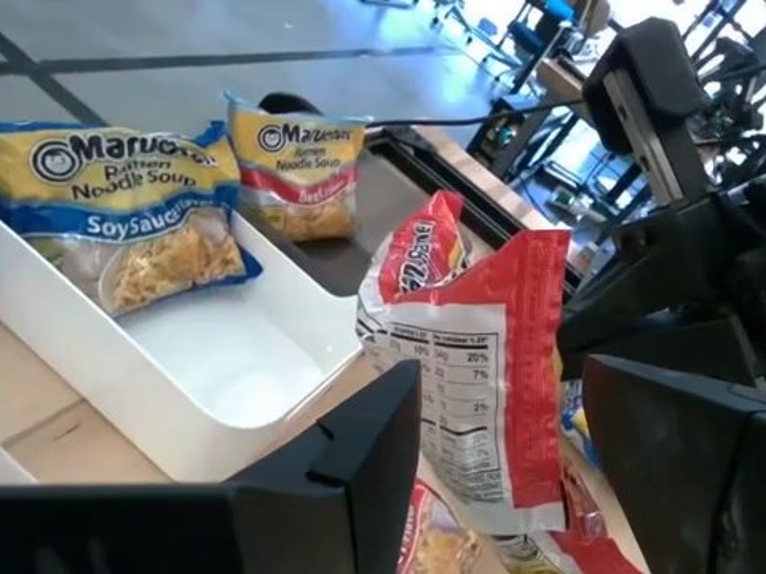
> Would you say the white bin near [211, 375] is less than 6in from the gripper's fingertips? Return a boolean.
false
> Where is the soy sauce packet near [115, 198] left-right relative to the gripper fingers, and how far (inches)?
7.8in to the left
> How far is the soy sauce packet near [115, 198] in front of your fingers, counting only the gripper's forward direction (inches)?
about 7.4in
